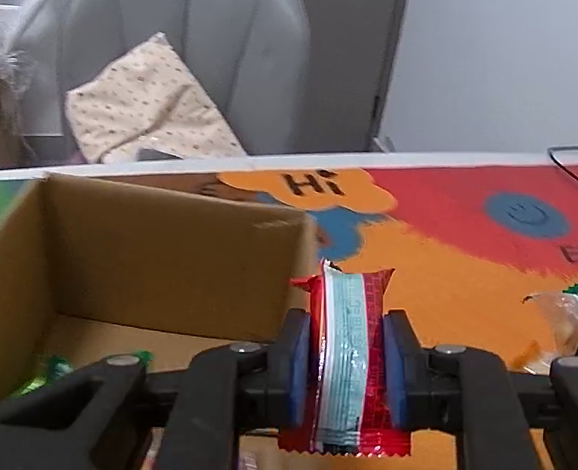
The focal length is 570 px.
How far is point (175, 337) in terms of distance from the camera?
344 millimetres

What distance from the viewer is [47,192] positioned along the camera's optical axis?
0.971ft

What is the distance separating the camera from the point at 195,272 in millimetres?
322

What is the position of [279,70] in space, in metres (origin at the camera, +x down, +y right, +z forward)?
(-0.301, -0.020, 1.010)

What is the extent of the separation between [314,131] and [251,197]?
175.1 centimetres

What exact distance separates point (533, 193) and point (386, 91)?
167.9 centimetres

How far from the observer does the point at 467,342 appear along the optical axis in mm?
380

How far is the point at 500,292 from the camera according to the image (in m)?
0.431

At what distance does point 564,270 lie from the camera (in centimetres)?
46.7

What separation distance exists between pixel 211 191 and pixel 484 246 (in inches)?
10.01

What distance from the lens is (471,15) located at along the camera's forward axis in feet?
5.150

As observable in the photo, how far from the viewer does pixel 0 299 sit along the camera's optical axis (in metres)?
0.255

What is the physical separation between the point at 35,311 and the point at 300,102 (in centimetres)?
79.7

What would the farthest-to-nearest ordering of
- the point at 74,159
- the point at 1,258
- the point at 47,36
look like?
the point at 47,36 > the point at 74,159 > the point at 1,258

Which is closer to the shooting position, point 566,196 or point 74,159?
point 566,196

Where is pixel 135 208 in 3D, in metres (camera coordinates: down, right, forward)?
(-0.013, -0.084, 0.302)

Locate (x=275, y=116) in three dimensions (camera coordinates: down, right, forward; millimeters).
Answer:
(-218, -27, 1033)

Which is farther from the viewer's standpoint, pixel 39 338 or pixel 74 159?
pixel 74 159

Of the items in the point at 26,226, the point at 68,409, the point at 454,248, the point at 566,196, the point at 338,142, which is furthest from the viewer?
the point at 338,142

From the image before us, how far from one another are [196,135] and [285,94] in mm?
180

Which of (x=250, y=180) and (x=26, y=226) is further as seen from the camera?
(x=250, y=180)

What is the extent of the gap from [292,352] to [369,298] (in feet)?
0.133

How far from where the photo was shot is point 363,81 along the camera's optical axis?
84.38 inches
